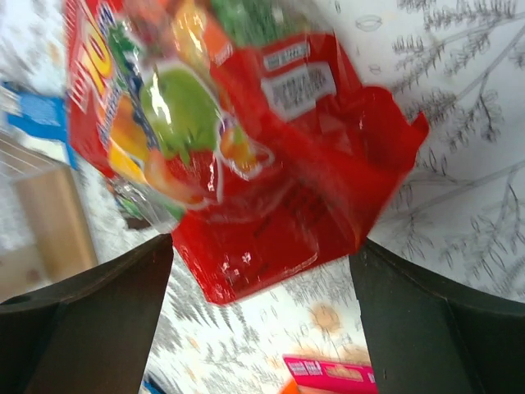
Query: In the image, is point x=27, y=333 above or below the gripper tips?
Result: below
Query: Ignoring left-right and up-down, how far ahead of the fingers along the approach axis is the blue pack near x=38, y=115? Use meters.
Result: 0.167 meters
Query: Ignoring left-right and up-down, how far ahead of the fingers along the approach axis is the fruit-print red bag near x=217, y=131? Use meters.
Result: 0.014 meters
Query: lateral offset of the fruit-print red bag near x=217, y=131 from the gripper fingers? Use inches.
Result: left by 0.6 inches
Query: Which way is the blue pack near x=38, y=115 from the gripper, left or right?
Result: left
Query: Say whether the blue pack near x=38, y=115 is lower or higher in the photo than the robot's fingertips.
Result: higher
